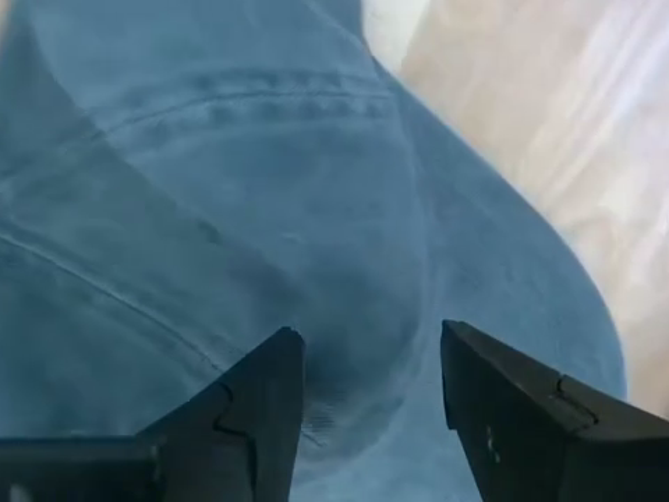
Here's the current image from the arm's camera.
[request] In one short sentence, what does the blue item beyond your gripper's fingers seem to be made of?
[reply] It seems to be made of stitched fabric.
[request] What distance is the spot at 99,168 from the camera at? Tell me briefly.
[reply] 5.0 inches.
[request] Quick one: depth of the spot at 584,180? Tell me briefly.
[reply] Close to 6.0 inches.
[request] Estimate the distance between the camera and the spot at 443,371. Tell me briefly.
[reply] 4.0 inches.
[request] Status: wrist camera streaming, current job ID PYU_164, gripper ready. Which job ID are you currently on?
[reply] Job ID PYU_164
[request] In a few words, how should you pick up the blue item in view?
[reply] Pinch an edge gently, then lift.
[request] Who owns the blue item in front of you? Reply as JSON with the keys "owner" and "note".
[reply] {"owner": null, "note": "I can't tell who owns it from the photo."}
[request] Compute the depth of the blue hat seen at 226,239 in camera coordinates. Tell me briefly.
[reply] 5.2 inches or so.
